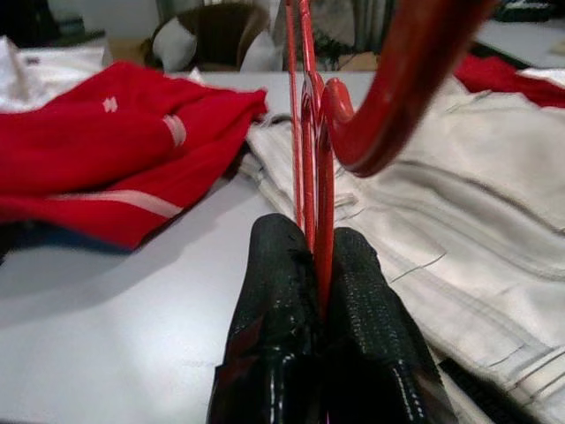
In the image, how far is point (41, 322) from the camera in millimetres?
215

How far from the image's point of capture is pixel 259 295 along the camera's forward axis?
0.204 ft

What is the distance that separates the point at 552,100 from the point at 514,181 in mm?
270

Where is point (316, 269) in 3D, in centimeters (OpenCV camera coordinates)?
(0.7, 1.2, 7.2)

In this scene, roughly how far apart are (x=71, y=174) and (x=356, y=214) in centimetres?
21.3

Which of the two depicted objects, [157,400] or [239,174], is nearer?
[157,400]

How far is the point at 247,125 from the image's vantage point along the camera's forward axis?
37.3 centimetres

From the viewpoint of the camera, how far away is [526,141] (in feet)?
0.876

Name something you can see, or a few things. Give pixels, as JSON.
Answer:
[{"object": "red wire", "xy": [311, 123]}]

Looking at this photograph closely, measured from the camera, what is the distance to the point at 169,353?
0.195m

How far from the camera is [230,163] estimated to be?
378 mm

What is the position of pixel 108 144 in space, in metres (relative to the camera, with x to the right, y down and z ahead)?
(-0.131, -0.049, 0.269)

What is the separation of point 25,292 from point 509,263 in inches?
12.08

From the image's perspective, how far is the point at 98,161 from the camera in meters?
0.266

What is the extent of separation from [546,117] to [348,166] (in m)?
0.308

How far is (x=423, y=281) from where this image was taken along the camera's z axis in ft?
0.695

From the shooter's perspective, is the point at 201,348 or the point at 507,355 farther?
the point at 201,348

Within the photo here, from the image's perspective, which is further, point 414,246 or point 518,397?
point 414,246
